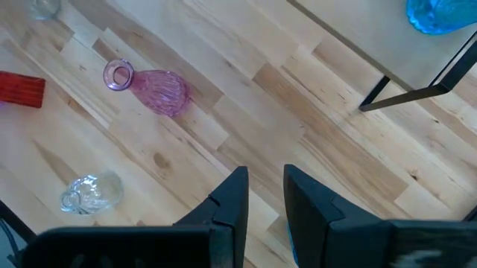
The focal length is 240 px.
If the image were flipped only top to bottom, which side of the blue vase at (437, 16) would the slimmer pink vase at (158, 86) be on, left or right? Left.
If y counts upward from the bottom of the image, does max(y of the blue vase at (437, 16), y of the slimmer pink vase at (158, 86)) equal the y of the blue vase at (437, 16)? Yes.
If the two objects switched spots, which would shift right in the camera's view, the slimmer pink vase at (158, 86) or the blue vase at (437, 16)? The slimmer pink vase.
